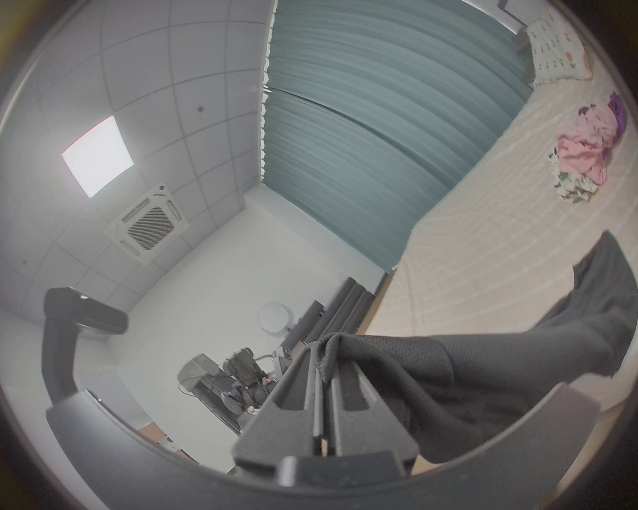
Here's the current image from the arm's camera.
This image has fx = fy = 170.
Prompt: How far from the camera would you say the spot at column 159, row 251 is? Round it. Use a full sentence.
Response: The depth of the spot at column 159, row 251 is 200cm.

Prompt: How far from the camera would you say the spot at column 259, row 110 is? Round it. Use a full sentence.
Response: The depth of the spot at column 259, row 110 is 194cm.

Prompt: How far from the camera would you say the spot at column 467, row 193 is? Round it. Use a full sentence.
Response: The depth of the spot at column 467, row 193 is 84cm.

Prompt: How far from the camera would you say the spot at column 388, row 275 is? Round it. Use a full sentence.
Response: The depth of the spot at column 388, row 275 is 279cm.

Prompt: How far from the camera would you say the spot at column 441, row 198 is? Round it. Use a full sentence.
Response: The depth of the spot at column 441, row 198 is 152cm.

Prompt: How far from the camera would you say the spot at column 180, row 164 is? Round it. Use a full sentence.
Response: The depth of the spot at column 180, row 164 is 157cm.

